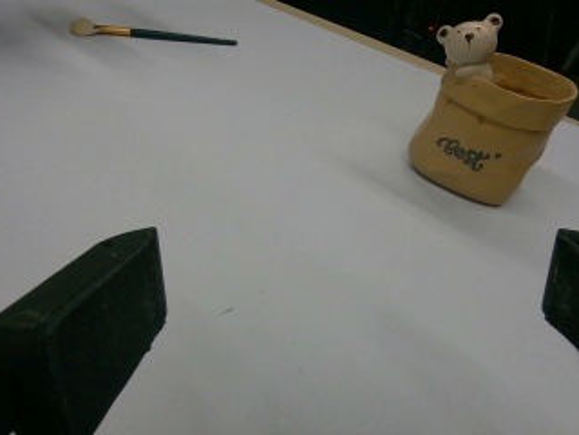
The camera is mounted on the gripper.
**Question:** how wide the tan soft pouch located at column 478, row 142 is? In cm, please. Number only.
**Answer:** 7.1

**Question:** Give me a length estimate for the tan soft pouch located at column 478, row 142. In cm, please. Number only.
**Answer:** 9.9

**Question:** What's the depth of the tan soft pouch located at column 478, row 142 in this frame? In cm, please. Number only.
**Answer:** 23.7

